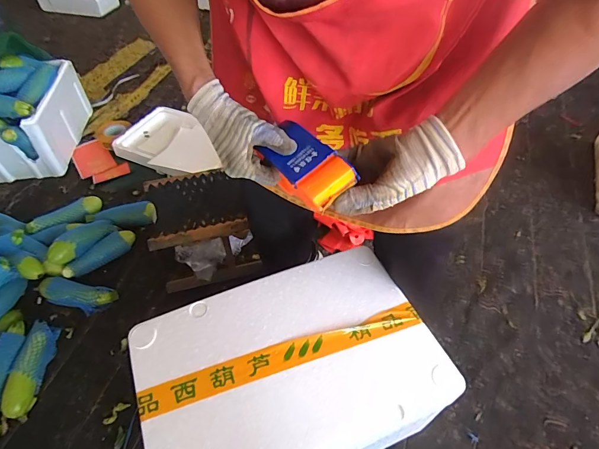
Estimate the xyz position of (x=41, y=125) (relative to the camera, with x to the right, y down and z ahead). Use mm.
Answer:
(-840, -320, 1173)

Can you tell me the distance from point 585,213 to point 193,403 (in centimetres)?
126.8

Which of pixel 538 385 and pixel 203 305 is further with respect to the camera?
pixel 538 385

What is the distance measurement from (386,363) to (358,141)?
34.8 cm

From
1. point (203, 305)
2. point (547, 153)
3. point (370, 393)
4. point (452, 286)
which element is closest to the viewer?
point (370, 393)

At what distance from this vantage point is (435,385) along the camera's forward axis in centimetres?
58.1

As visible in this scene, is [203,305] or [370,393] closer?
[370,393]

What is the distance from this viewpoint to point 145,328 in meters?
0.611

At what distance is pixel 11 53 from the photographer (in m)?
1.208

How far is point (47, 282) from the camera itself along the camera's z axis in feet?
3.196

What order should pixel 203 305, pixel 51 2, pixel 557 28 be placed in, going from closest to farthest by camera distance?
pixel 557 28, pixel 203 305, pixel 51 2

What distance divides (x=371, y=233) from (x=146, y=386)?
2.521 ft

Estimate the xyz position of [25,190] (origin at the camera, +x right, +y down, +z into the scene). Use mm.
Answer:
(-961, -119, 1260)

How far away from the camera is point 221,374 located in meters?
0.565

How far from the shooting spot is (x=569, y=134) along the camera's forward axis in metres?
1.460

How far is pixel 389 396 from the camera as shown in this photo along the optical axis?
1.885 ft

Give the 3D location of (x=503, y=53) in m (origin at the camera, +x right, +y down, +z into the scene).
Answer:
(0.196, -0.165, 0.378)

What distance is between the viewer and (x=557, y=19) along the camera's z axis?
0.350 metres

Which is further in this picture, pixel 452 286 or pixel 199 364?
pixel 452 286

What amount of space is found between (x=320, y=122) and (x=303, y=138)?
15.3 cm

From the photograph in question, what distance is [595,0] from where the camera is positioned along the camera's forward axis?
33.1cm

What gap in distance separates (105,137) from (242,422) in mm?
1258

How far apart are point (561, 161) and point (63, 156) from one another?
1775 millimetres
